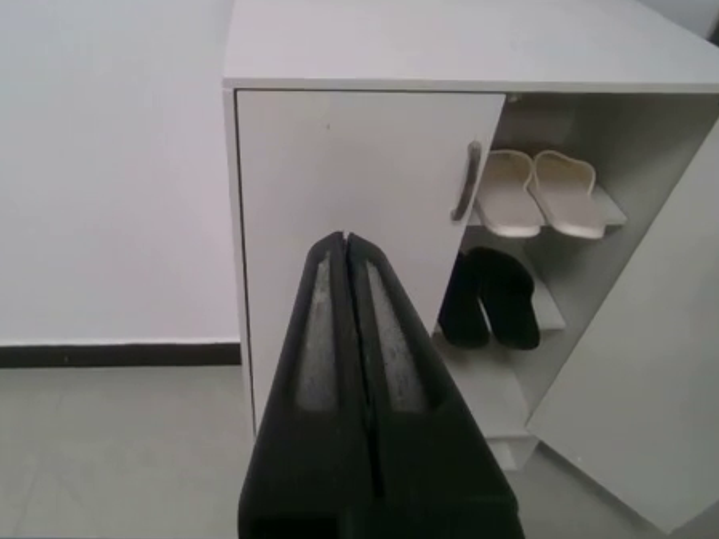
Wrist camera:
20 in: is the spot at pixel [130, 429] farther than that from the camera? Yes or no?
Yes.
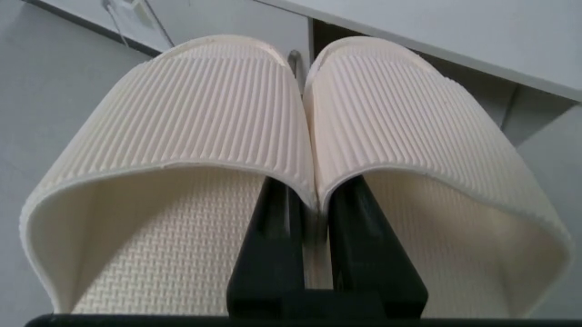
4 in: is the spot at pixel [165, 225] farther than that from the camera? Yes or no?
Yes.
